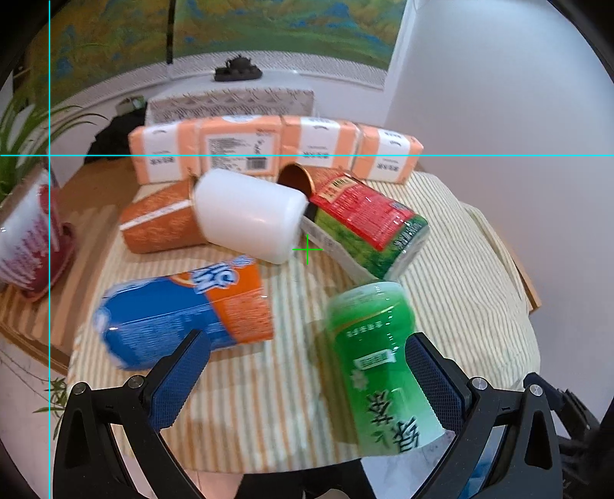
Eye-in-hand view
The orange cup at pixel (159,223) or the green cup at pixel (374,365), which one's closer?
the green cup
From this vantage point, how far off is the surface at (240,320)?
about 139 mm
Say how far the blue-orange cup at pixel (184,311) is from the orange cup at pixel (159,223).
about 105 mm
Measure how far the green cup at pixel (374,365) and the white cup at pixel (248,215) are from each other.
about 148 mm
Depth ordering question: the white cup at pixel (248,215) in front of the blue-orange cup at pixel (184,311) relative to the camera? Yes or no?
no
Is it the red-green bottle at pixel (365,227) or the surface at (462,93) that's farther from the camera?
the surface at (462,93)
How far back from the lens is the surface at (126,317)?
about 112 mm
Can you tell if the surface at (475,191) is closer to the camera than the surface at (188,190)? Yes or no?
no
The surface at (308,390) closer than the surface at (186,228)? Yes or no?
yes
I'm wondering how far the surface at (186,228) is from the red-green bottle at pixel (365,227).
about 156 mm
